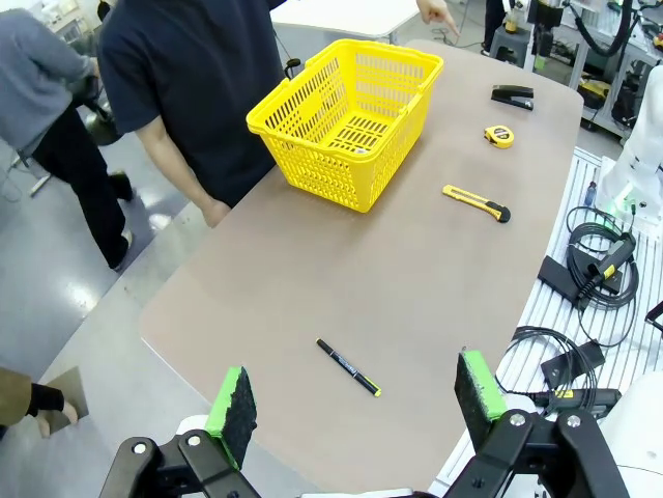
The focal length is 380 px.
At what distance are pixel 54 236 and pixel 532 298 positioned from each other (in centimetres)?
273.7

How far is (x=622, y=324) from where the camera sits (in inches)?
25.97

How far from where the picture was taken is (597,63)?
2.016m

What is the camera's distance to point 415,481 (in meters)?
0.462

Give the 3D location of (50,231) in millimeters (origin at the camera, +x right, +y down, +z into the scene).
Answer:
(-1986, -151, 2135)

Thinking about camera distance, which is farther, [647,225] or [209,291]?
[647,225]

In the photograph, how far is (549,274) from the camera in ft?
2.435

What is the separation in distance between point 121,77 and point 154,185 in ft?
5.635

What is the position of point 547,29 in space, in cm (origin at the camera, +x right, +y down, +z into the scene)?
(50.2, -51.6, 65.2)

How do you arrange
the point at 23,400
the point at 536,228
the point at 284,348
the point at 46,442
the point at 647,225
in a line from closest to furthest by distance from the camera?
1. the point at 284,348
2. the point at 536,228
3. the point at 647,225
4. the point at 23,400
5. the point at 46,442

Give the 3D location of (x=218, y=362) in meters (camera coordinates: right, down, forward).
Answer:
(-0.190, 0.185, 0.600)

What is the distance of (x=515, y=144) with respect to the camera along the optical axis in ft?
2.569

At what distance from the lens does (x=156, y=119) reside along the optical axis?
2.446 feet

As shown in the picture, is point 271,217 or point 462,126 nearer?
point 271,217

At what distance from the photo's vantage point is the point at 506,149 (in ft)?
2.544

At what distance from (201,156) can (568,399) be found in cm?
96.7

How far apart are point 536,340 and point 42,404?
1934 millimetres

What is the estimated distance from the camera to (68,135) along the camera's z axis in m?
1.188

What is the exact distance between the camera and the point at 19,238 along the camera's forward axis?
85.29 inches

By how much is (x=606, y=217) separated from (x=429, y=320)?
64.6 centimetres

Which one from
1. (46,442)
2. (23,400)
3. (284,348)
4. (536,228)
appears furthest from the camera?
(46,442)

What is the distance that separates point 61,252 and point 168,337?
2.010 meters

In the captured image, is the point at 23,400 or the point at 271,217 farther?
the point at 23,400
